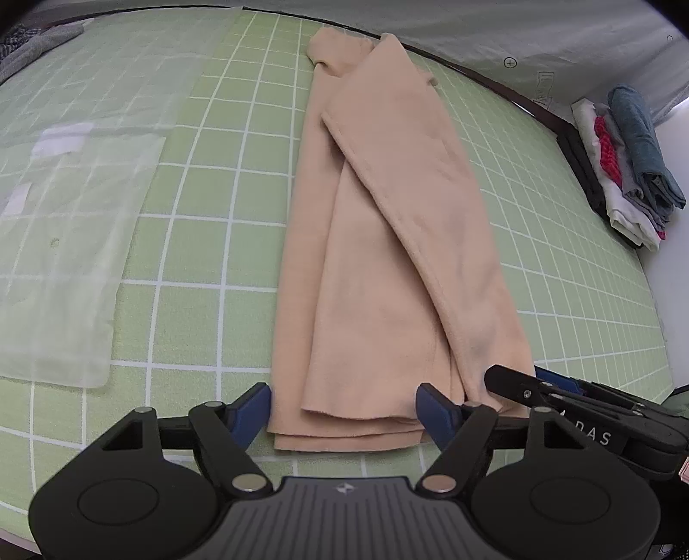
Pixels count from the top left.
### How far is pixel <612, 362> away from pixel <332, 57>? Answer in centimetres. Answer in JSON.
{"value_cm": 51.1}

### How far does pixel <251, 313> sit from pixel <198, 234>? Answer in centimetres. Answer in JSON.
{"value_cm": 6.0}

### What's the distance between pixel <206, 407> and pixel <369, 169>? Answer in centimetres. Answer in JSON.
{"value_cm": 18.8}

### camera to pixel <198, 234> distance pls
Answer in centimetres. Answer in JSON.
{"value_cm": 17.7}

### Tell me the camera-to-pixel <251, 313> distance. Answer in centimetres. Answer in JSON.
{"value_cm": 17.3}

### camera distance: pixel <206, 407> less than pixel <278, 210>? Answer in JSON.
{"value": true}

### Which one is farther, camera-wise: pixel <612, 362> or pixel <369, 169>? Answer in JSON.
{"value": "pixel <612, 362>"}

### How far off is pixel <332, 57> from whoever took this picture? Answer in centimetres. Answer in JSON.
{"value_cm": 28.2}

